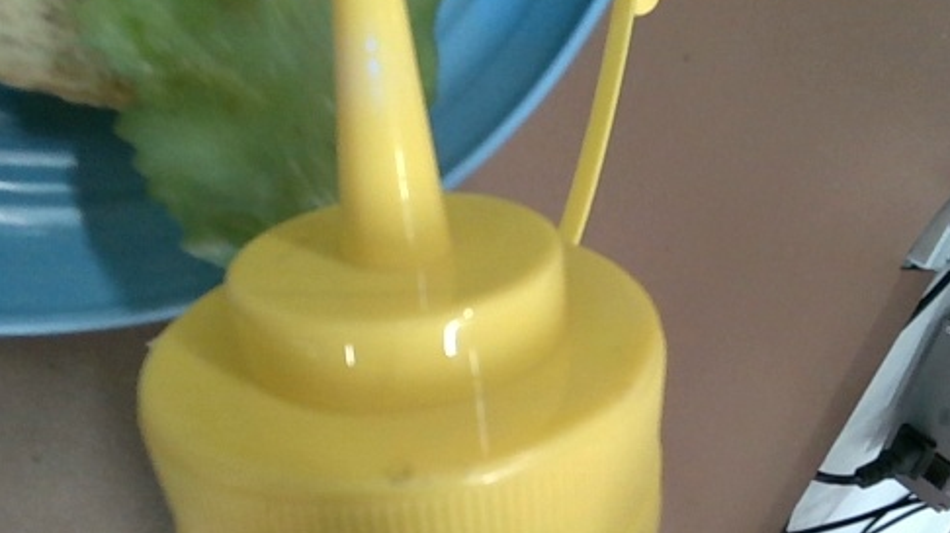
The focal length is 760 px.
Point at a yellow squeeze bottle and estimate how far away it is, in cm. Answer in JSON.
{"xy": [399, 424], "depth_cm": 6.8}
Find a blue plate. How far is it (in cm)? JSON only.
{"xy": [34, 233], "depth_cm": 12.6}
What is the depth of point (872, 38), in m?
0.259
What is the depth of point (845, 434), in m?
0.458
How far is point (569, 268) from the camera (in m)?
0.090
